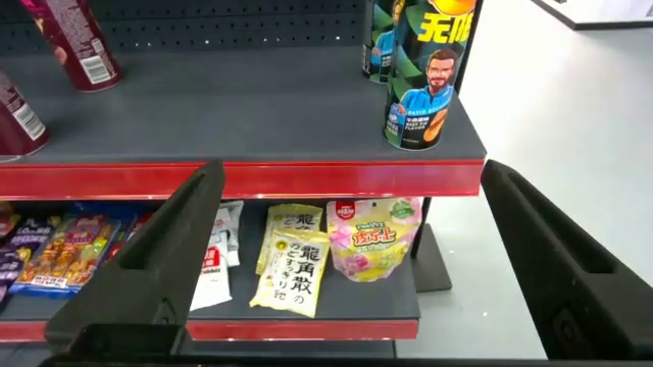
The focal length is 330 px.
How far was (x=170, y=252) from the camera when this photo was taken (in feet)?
0.28

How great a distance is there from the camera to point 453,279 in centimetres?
136.1

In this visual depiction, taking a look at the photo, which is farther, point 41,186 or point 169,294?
point 41,186

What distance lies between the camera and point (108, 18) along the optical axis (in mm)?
533

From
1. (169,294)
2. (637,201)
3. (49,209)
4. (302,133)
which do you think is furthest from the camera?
(637,201)

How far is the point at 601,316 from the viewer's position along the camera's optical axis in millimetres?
68

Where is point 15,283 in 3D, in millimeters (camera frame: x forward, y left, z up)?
(684, 650, -211)

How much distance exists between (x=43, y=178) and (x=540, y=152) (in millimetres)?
2153

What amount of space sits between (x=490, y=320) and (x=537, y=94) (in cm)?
162.1

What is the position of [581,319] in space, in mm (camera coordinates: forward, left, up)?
(74, -58, -31)

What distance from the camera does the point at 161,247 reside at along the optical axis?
0.08 meters

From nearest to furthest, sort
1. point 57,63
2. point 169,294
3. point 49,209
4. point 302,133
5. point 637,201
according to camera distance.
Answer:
point 169,294, point 302,133, point 57,63, point 49,209, point 637,201

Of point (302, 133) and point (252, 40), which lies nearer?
point (302, 133)

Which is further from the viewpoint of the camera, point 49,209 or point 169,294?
point 49,209

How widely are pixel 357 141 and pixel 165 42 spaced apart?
398mm

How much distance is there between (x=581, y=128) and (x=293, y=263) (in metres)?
2.07

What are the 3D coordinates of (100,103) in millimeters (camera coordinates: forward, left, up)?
(447, 309, 109)

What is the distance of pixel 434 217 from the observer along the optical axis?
5.106ft

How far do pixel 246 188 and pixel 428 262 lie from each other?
1.20m

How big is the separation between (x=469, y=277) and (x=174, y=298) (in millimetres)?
1473

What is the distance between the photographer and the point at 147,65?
0.53 meters

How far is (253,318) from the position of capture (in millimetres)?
674

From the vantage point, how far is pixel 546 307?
87mm
